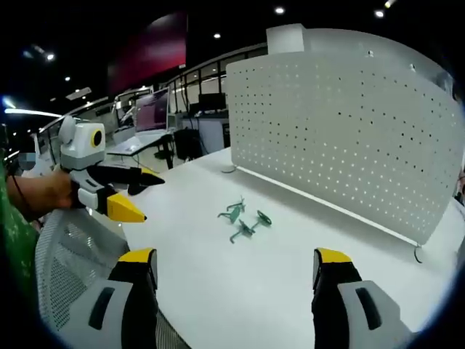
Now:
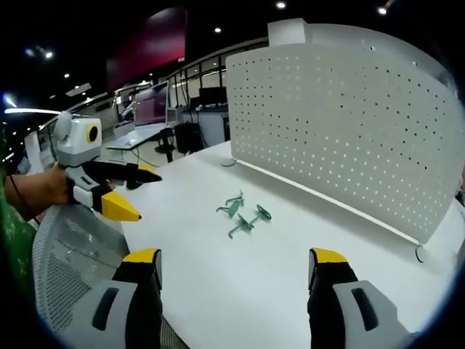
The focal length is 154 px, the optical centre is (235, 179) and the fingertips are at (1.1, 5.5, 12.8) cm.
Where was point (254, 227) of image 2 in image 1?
[255, 232]
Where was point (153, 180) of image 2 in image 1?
[157, 183]
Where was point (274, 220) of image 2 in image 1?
[274, 225]
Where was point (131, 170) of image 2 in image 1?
[135, 173]
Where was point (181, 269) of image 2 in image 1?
[182, 272]
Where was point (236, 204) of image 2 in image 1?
[237, 210]
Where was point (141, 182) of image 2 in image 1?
[144, 185]
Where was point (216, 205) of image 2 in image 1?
[218, 211]
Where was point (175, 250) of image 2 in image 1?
[175, 253]
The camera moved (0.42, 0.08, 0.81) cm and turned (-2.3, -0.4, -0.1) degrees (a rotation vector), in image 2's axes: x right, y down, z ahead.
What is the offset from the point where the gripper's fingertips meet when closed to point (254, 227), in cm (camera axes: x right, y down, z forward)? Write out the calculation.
Match in image 1: (255, 232)
Lens distortion: small
Without the rotation = (255, 232) rotated by (2.3, 0.4, 0.1) degrees = (256, 225)
Shift in x = 256 - 254 = 2 px, too small to triangulate
Depth: about 29.1 cm
Right of the camera: about 3.9 cm
Down from the camera: about 9.3 cm
From the fingertips = (right, down, depth) - fingertips = (3.9, 9.3, 29.1) - (1.1, 5.5, 12.8) = (2.8, 3.8, 16.3) cm
Between the fingers? no
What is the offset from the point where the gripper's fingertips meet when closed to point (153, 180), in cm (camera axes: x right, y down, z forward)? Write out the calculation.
Match in image 1: (157, 183)
Lens distortion: small
Without the rotation = (157, 183) rotated by (2.3, 0.4, 0.1) degrees = (158, 177)
Shift in x = 158 - 153 = 5 px, too small to triangulate
Depth: about 23.8 cm
Right of the camera: about -14.0 cm
Down from the camera: about 0.1 cm
From the fingertips = (right, down, depth) - fingertips = (-14.0, 0.1, 23.8) - (1.1, 5.5, 12.8) = (-15.1, -5.4, 11.0) cm
Between the fingers? no
